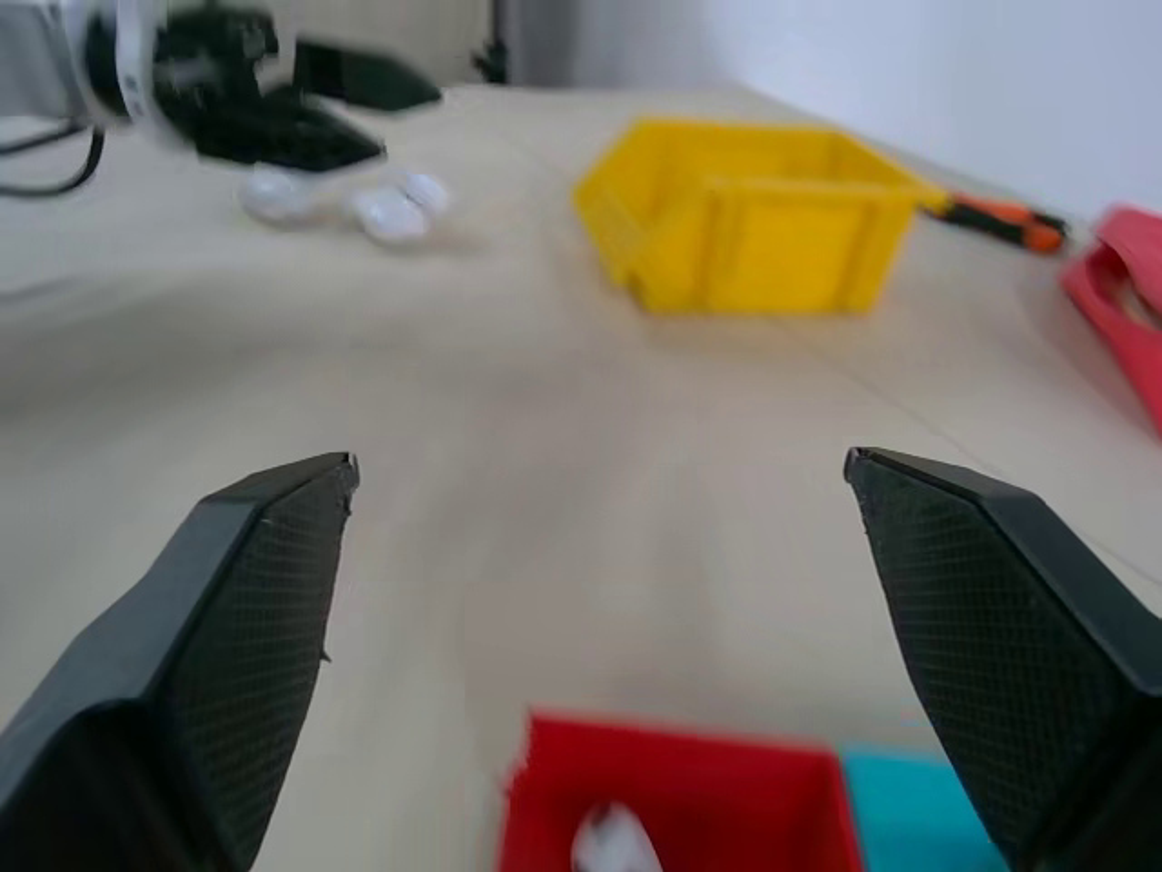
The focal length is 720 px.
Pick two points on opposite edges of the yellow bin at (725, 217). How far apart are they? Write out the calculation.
True size ~ 20.2 cm
Endpoints: (579, 214), (908, 221)
Size in pixels = sqrt((908 - 579)**2 + (221 - 214)**2) = 329 px
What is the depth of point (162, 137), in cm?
31.7
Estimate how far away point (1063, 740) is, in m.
0.061
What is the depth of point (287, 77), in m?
0.333
